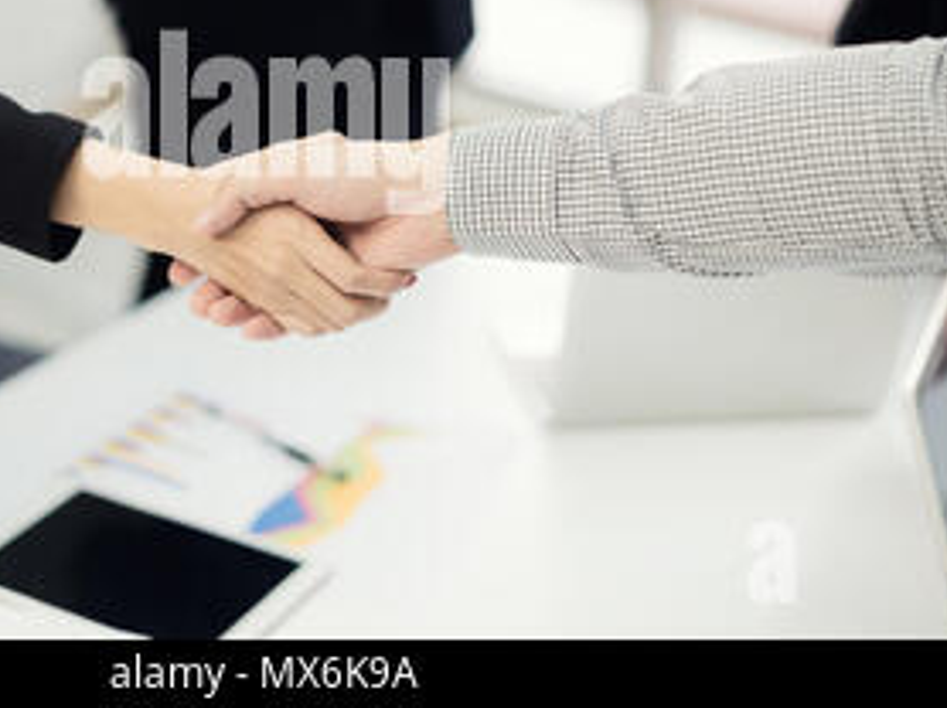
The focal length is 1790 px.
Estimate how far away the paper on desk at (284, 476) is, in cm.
152.7
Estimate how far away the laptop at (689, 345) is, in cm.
159.3
